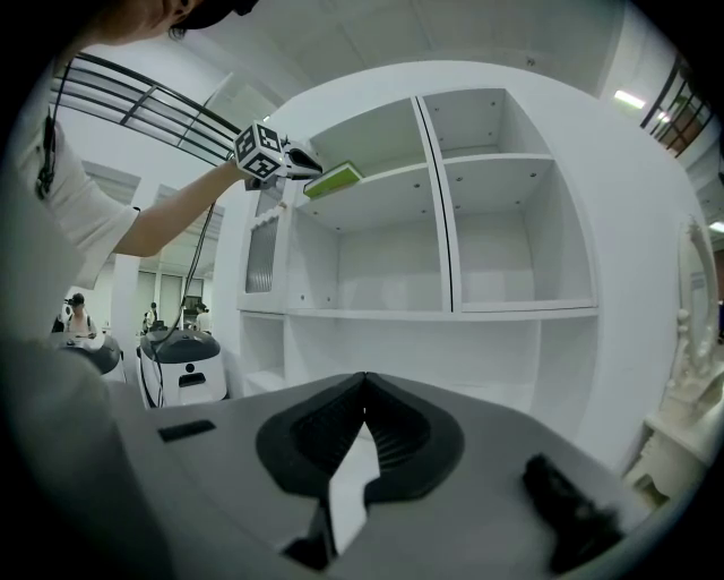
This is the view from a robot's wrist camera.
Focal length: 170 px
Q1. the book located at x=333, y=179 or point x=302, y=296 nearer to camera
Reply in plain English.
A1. The book located at x=333, y=179 sits closer.

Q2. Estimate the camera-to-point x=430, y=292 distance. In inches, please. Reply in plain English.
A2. 20.4 inches from the camera.

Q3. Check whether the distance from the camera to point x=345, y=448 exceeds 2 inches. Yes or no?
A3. yes

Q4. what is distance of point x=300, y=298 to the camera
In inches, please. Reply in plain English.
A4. 19.6 inches from the camera.

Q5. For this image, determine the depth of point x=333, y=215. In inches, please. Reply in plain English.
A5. Around 21.0 inches.

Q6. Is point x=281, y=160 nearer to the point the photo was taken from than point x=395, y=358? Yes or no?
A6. yes

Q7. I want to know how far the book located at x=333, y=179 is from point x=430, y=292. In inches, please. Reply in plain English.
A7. Straight line: 16.8 inches.

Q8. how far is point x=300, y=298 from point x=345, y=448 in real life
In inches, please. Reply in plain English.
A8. They're about 18.1 inches apart.

